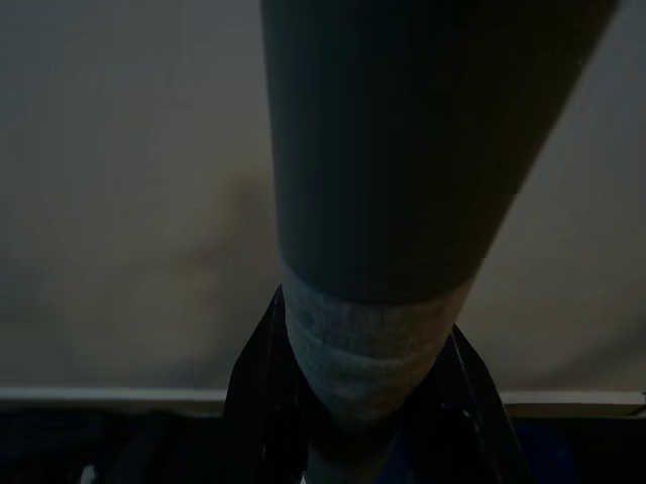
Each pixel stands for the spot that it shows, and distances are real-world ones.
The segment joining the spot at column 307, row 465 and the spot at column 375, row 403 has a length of 16 mm.
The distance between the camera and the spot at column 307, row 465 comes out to 68 mm.
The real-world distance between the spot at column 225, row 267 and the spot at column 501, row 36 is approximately 343 mm.
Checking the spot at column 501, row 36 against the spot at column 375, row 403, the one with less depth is the spot at column 501, row 36.
